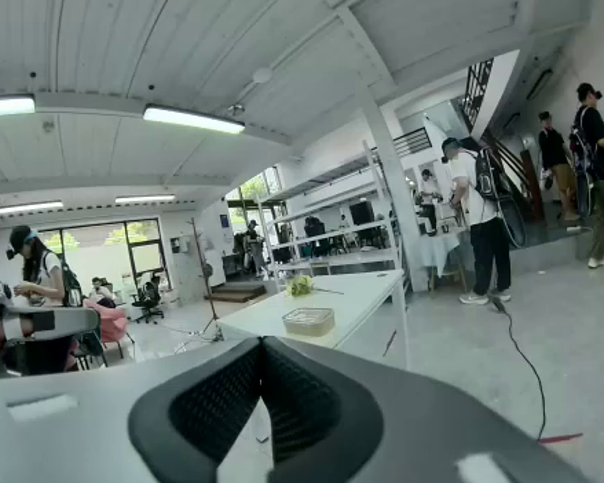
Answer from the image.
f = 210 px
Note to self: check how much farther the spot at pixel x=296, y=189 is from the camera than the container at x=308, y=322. approximately 2.69 metres
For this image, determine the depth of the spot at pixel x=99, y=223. approximately 3.59 metres
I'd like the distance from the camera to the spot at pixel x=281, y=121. approximately 2.99 metres
